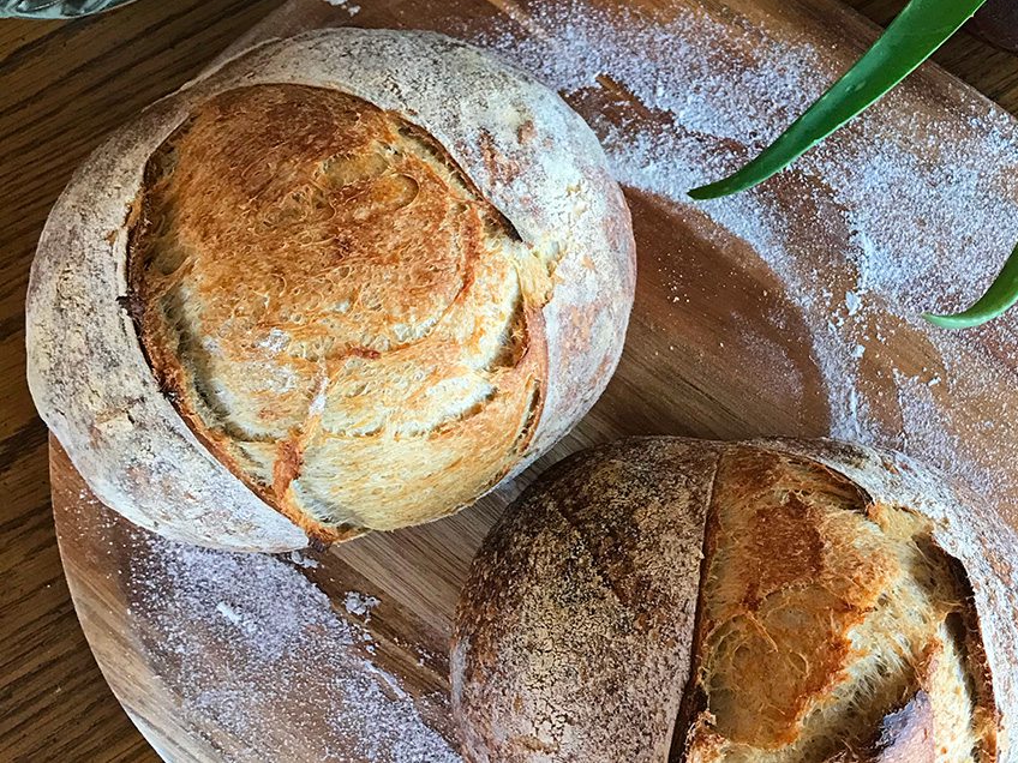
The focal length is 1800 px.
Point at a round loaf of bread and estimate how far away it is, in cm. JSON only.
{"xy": [329, 293], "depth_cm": 60.2}
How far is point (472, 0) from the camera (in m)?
0.731
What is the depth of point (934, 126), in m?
0.742
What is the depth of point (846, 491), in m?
0.634
